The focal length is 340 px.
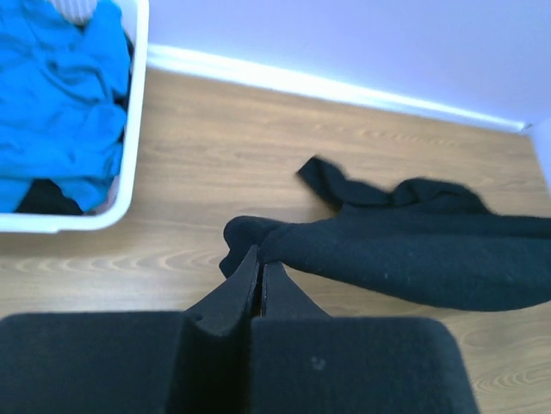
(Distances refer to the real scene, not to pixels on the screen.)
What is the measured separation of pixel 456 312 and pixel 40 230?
2.029 ft

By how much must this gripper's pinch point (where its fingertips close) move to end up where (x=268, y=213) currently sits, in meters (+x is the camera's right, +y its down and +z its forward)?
(-0.009, -0.014, 0.371)

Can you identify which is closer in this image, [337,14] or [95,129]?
[95,129]

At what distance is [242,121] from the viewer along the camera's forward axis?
56.4cm

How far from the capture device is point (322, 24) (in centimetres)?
52.9

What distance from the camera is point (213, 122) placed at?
21.40 inches

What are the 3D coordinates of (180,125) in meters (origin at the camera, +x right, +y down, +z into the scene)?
(-0.151, -0.134, 0.521)

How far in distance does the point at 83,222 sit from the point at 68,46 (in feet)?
0.782

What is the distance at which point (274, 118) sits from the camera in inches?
23.15

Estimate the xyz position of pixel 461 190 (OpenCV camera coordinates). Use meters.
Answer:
(0.359, -0.042, 0.654)

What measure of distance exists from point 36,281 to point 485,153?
872 millimetres

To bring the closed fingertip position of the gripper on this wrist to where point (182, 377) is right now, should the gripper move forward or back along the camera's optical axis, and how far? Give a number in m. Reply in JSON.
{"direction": "back", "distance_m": 0.113}

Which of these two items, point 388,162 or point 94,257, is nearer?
point 94,257

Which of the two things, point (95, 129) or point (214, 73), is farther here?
point (214, 73)

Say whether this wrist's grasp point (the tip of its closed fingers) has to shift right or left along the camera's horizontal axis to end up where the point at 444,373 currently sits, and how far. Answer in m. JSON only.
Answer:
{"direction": "right", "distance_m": 0.021}

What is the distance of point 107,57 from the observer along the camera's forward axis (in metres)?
0.397

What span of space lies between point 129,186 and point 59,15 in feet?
0.871

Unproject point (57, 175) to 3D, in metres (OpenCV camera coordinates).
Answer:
(-0.221, -0.036, 0.334)

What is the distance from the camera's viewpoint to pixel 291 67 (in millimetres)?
609

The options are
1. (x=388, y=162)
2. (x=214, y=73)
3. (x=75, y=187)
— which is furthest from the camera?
(x=388, y=162)

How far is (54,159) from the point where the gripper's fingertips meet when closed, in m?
0.292

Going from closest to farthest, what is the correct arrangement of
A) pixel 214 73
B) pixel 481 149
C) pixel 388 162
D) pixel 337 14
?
pixel 337 14, pixel 214 73, pixel 388 162, pixel 481 149

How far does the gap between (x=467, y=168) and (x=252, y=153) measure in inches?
19.04

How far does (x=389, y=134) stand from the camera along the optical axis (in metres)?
0.673

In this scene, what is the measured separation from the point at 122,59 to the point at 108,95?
5.4cm

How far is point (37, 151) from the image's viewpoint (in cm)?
33.1

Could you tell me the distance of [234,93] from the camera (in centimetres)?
57.8
